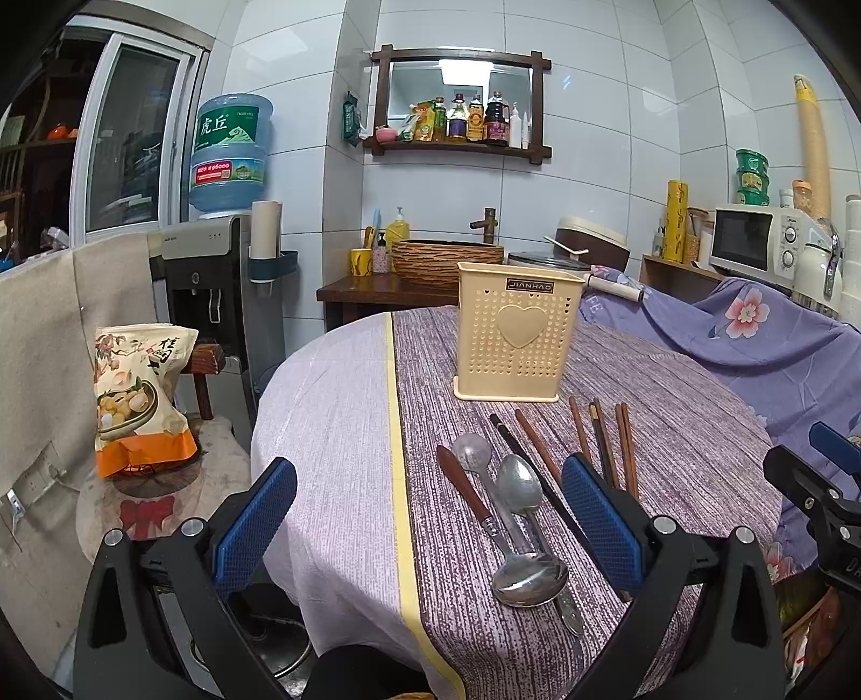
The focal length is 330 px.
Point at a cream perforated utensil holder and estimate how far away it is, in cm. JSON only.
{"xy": [518, 314], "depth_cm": 34.8}
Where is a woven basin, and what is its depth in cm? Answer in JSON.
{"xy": [420, 261], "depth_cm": 97.5}
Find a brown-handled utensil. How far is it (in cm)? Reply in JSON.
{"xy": [530, 579], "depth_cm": 15.7}
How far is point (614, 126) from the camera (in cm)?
102.2
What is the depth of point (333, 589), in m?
0.175
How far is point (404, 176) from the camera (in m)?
1.240
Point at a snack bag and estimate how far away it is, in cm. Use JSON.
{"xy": [148, 424], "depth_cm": 32.3}
